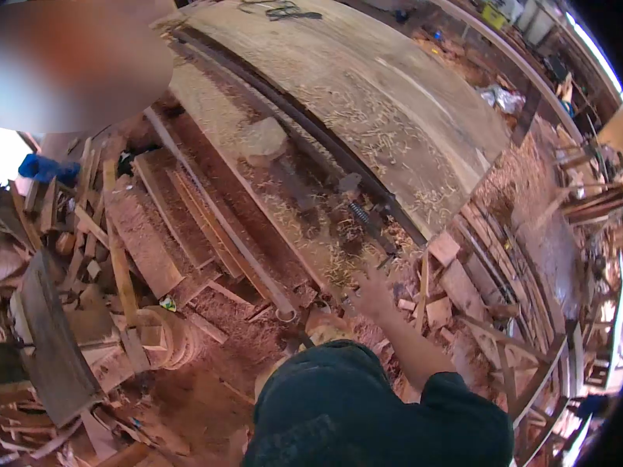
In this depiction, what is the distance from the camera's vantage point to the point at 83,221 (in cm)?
118.5

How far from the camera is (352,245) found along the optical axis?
64.8 cm

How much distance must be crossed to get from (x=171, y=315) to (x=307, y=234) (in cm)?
86.4

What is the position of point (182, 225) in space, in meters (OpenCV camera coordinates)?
(-0.676, -0.045, 1.129)

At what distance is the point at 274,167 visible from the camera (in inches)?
26.43

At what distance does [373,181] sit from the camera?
2.023ft

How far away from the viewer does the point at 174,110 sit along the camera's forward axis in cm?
135.9

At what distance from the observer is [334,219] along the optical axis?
0.661m

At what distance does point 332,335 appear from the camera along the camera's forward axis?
0.601 meters

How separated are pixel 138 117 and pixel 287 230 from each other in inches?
83.25

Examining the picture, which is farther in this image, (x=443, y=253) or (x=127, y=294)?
(x=443, y=253)

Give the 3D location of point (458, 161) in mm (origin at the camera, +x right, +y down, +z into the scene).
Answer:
(513, -248, 686)

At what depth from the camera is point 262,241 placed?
1230mm

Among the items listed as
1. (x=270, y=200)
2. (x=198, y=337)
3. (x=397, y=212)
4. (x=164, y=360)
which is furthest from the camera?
(x=198, y=337)

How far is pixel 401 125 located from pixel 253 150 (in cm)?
48.3

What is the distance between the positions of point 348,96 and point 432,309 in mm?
1346

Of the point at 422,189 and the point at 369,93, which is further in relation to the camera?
the point at 369,93

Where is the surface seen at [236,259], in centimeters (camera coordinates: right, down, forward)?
(-38.1, 13.6, 118.3)

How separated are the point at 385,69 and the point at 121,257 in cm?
167.0

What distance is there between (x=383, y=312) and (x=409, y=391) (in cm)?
18.7

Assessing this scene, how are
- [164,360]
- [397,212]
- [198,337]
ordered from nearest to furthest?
[397,212] → [164,360] → [198,337]

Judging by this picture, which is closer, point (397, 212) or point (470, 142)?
point (397, 212)

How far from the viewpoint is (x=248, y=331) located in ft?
4.110
